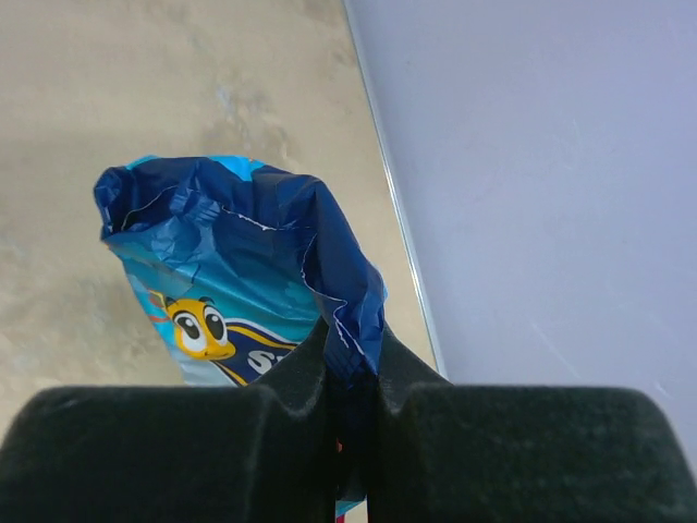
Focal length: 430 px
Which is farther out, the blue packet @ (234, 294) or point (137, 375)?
Point (137, 375).
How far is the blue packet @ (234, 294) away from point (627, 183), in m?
0.301 m.
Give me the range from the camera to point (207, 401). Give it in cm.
3.4 cm.
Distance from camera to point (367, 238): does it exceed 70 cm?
No.
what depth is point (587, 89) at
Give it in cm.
32.3 cm.
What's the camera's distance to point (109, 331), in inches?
10.1 in.
